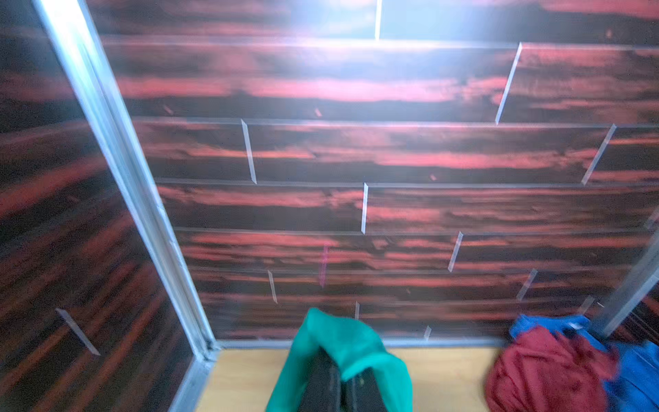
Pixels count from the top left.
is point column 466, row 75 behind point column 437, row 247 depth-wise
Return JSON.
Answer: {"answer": false}
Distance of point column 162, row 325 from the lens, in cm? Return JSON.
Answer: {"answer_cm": 53.8}
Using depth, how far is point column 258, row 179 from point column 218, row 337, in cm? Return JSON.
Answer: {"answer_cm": 48.8}
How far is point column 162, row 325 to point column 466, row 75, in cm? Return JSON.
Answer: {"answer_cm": 78.4}
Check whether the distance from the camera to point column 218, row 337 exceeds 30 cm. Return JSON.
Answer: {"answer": true}
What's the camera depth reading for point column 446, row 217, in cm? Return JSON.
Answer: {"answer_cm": 49.8}
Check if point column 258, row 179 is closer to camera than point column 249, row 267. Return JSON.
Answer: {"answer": true}
